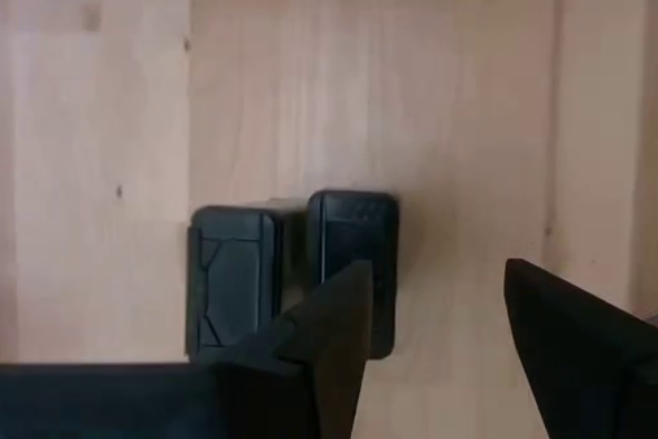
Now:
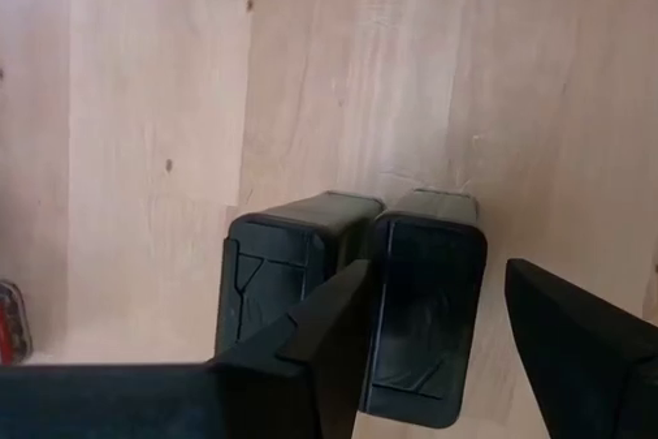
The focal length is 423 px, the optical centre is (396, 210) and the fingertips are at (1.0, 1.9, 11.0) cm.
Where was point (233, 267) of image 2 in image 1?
[197, 251]
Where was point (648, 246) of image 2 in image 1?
[537, 217]
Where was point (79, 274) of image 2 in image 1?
[30, 298]
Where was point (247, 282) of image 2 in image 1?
[210, 260]
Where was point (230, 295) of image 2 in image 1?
[196, 274]
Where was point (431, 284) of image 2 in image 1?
[359, 242]
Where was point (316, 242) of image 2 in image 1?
[266, 221]
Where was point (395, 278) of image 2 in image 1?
[329, 238]
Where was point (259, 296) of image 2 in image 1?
[221, 271]
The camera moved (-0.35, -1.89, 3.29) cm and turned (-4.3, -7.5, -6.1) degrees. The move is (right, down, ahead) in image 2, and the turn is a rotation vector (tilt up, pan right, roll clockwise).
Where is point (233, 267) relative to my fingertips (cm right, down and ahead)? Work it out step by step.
Match in image 1: (197, 251)
Lens distortion: small
Without the rotation = (197, 251) rotated by (4.3, 7.5, 6.1) degrees = (260, 201)
Shift in y = 201 - 267 = -66 px
Pixels from centre = 201 - 210 = -9 px
Depth = (focal length * move down - pixels from centre * move ahead) / shift = (423 * (-1.89) - (-9) * 3.29) / (-66) = (-799.47 - (-29.61)) / (-66) = -769.86 / (-66) = 11.7 cm
Right of the camera = (x - centre x) * depth / focal length = (233 - 396) * 11.7 / 423 = -4.5 cm
Down from the camera = (y - centre y) * depth / focal length = (267 - 210) * 11.7 / 423 = 1.6 cm
Offset = (right, down, depth) - fingertips = (-4.5, 1.6, 11.7) - (1.0, 1.9, 11.0) = (-5.5, -0.3, 0.7) cm
Between the fingers? no
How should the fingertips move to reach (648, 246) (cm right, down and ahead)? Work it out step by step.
Match in image 1: (537, 217)
Lens distortion: small
Without the rotation = (537, 217) rotated by (4.3, 7.5, 6.1) degrees = (602, 204)
Shift in x = 602 - 648 = -46 px
Pixels from centre = 602 - 396 = 206 px
Depth = (focal length * move right - pixels from centre * move ahead) / shift = (423 * (-0.35) - 206 * 3.29) / (-46) = (-148.05 - 677.74) / (-46) = -825.79 / (-46) = 18.0 cm
Right of the camera = (x - centre x) * depth / focal length = (648 - 396) * 18.0 / 423 = 10.7 cm
Down from the camera = (y - centre y) * depth / focal length = (246 - 210) * 18.0 / 423 = 1.5 cm
Offset = (right, down, depth) - fingertips = (10.7, 1.5, 18.0) - (1.0, 1.9, 11.0) = (9.7, -0.4, 7.0) cm
Between the fingers? no
